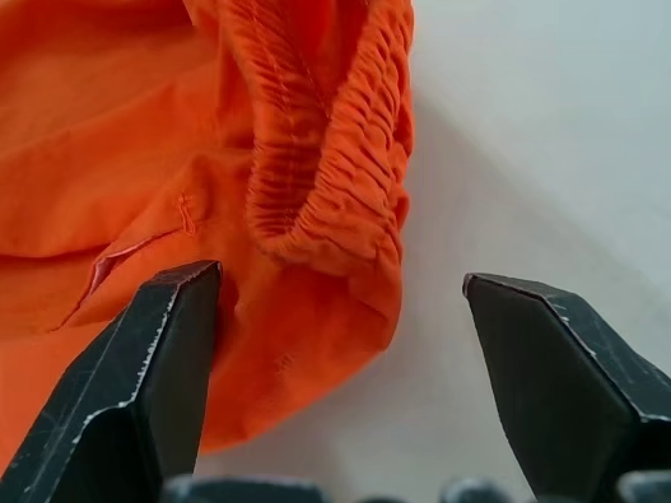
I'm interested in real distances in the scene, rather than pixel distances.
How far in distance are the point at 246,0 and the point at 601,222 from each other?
120 mm

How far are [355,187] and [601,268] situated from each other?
0.10 meters

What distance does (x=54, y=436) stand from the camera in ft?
0.18

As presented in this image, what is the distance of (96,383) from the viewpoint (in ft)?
0.20

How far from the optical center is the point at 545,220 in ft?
0.51

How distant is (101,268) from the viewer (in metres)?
0.13

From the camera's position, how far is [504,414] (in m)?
0.09

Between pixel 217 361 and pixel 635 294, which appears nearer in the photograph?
pixel 217 361

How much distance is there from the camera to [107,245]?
0.14 m

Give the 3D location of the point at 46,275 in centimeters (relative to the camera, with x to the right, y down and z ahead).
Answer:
(-8.5, 0.7, 14.2)

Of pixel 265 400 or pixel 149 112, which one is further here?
pixel 149 112

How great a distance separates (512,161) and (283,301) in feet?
0.37

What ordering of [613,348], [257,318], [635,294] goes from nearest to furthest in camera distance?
1. [613,348]
2. [257,318]
3. [635,294]

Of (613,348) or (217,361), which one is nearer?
(613,348)

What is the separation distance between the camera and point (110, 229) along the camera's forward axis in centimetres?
14.0

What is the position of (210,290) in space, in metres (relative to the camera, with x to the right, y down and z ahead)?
(-0.022, 0.007, 0.089)

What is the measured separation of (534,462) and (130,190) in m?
0.12

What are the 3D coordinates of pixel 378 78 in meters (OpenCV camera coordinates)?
(0.008, -0.031, 0.090)

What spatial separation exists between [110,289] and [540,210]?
12.7cm

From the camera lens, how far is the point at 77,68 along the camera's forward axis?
0.19 metres

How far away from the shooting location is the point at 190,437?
74mm

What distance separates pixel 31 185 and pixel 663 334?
0.19 m

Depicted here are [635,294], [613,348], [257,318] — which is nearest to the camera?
[613,348]
